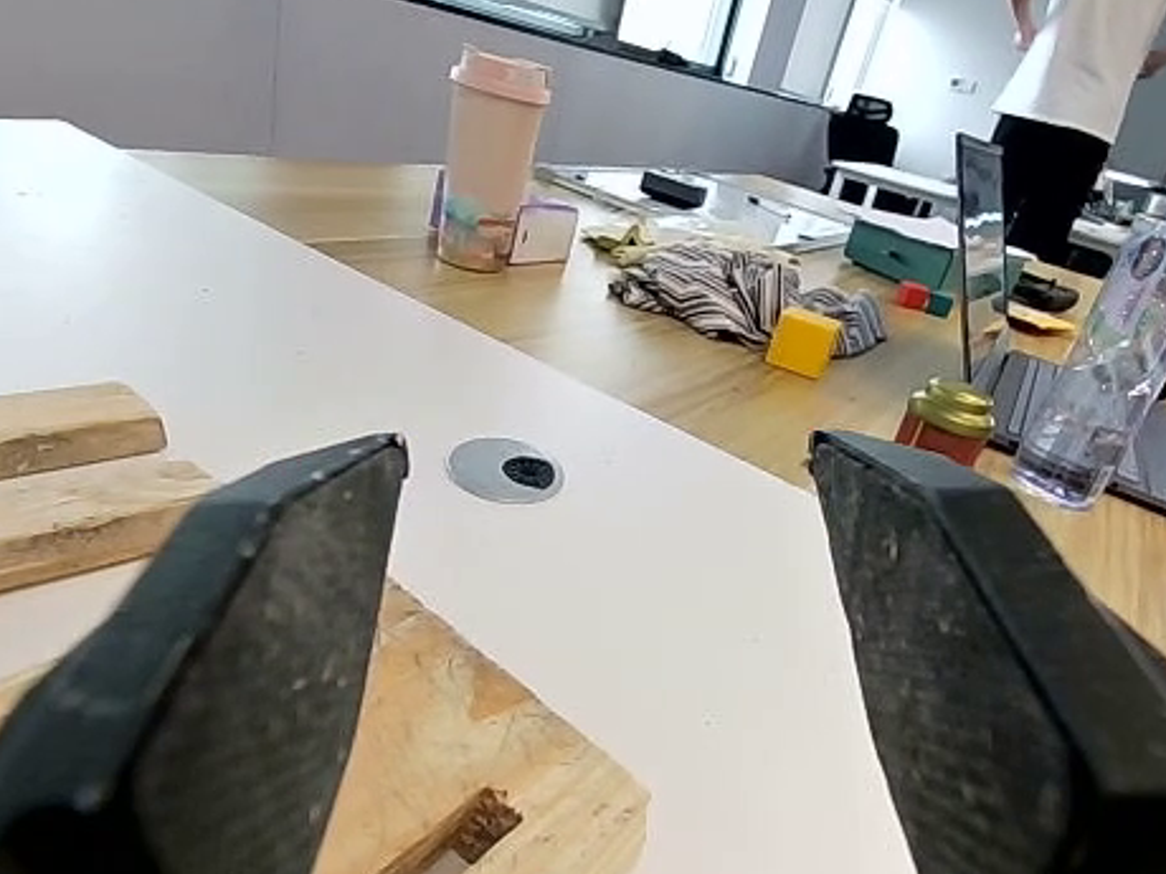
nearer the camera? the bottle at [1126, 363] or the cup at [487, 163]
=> the bottle
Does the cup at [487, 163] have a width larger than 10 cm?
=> no
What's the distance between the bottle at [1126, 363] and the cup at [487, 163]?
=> around 515 mm
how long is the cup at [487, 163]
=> around 184 mm
